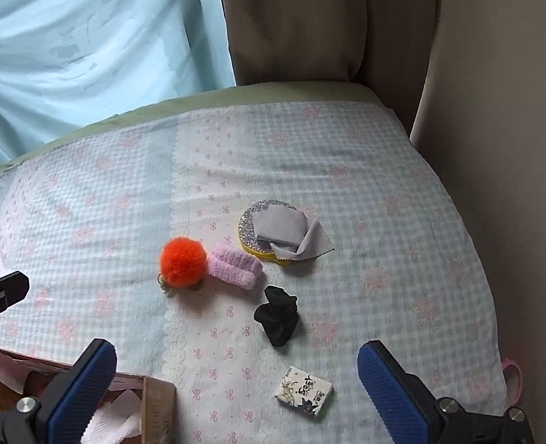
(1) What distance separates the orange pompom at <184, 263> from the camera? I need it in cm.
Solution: 39.0 centimetres
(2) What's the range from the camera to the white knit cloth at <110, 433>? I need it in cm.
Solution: 24.9 centimetres
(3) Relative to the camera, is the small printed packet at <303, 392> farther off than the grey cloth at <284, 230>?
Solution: no
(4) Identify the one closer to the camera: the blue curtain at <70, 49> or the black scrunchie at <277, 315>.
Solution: the black scrunchie
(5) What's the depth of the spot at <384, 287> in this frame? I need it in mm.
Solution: 412 millimetres
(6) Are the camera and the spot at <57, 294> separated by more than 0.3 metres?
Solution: yes
